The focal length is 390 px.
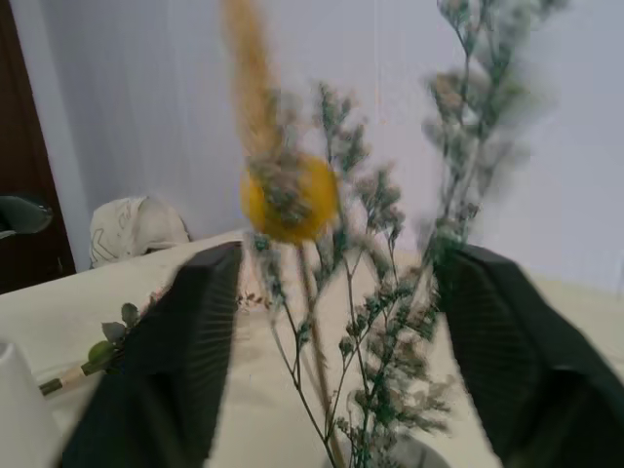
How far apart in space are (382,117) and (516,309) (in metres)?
0.642

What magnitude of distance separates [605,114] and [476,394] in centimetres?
53.1

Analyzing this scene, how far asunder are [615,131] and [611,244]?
14.5 centimetres

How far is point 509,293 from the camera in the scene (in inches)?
2.81

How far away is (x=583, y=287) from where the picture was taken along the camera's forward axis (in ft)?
1.697

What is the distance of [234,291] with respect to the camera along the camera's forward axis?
0.091 metres

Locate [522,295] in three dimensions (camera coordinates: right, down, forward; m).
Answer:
(0.040, 0.012, 0.071)

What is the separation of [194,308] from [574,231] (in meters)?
0.591

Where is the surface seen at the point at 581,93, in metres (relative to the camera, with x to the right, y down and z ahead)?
(0.333, -0.171, 0.461)

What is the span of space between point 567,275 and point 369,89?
42.8 cm

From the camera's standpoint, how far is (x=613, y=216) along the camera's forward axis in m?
0.487

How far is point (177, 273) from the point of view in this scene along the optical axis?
81 mm

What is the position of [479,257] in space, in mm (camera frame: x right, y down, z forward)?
(36, 5, 81)

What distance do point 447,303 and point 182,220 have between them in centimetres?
115.7

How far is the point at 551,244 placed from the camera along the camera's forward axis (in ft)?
1.770

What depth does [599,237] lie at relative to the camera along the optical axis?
1.649 ft

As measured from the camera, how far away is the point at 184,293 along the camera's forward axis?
0.074m

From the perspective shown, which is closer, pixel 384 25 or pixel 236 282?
pixel 236 282

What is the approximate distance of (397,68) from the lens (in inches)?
24.87
